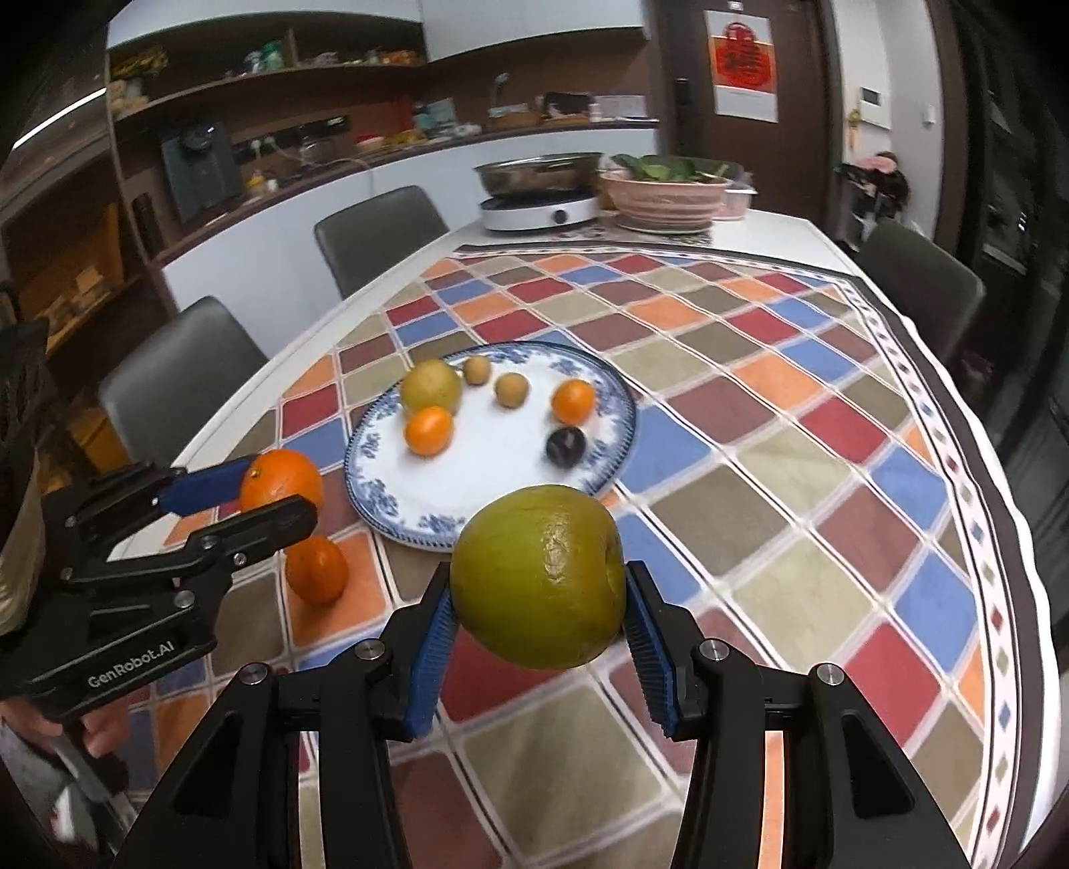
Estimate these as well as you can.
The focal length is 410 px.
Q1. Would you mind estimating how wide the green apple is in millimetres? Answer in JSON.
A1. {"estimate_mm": 44}

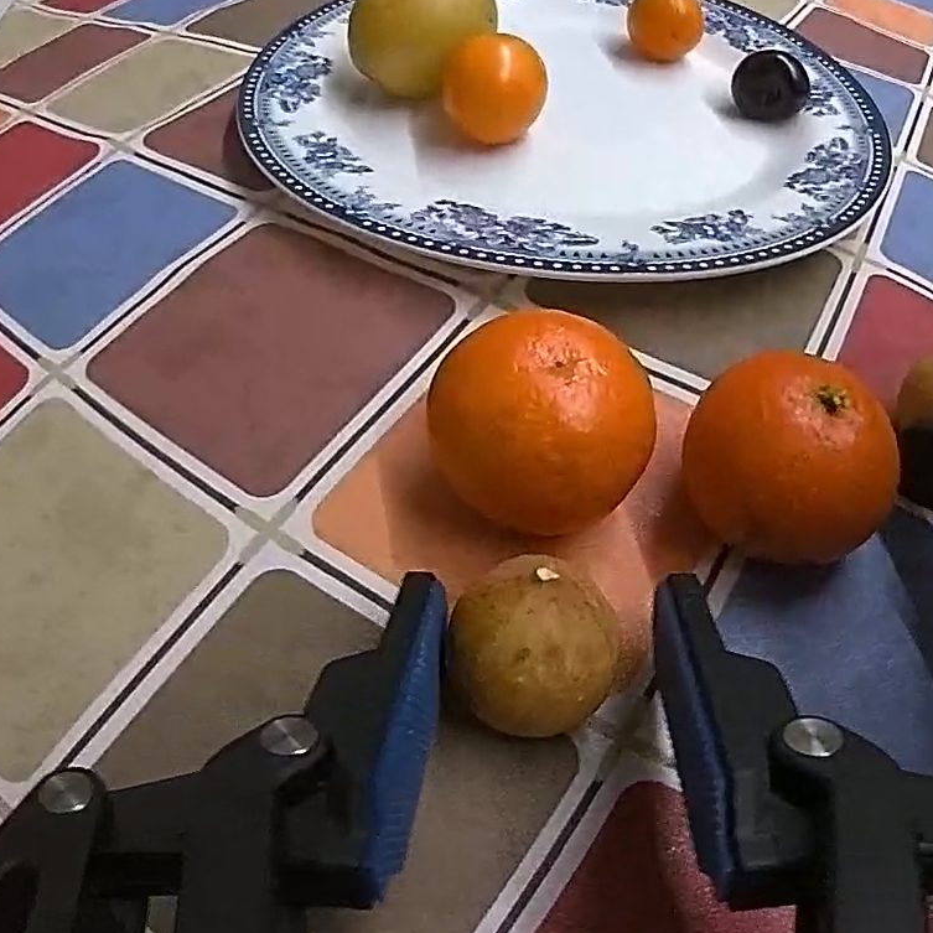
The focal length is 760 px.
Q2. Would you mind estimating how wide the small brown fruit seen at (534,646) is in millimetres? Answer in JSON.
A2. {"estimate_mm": 27}

